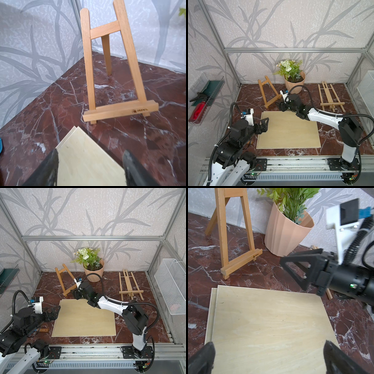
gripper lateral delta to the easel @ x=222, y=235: Left: 13 cm
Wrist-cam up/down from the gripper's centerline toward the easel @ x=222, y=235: Up
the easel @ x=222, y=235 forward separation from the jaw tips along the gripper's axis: 28 cm
